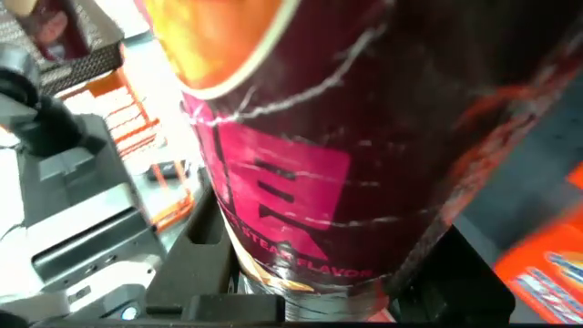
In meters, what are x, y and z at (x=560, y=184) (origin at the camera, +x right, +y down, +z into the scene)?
(0.298, 0.026, 0.331)

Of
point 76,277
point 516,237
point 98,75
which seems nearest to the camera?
point 516,237

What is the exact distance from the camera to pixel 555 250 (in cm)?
21.7

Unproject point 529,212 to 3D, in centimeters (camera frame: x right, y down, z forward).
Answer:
(25.1, 5.4, 31.4)

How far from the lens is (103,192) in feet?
1.460

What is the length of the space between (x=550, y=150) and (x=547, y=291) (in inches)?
7.78

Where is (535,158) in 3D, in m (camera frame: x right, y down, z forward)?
(0.291, -0.004, 0.356)

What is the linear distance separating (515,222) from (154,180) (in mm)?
1575

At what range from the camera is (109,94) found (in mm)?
741

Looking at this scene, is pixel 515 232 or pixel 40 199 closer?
pixel 515 232

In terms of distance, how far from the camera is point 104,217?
419 millimetres

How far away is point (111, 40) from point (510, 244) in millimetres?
819

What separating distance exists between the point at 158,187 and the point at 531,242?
157.6 centimetres

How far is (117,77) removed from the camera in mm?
726

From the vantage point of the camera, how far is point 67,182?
456 millimetres

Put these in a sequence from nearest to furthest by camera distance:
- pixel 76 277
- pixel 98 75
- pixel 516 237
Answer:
1. pixel 516 237
2. pixel 76 277
3. pixel 98 75

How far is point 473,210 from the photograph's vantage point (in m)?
0.328

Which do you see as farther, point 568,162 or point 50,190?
point 50,190

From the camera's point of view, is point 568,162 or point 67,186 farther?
point 67,186

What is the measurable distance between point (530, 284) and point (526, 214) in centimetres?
9.2

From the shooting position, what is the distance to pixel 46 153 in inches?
18.61

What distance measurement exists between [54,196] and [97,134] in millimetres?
127

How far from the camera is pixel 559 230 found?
0.681 feet
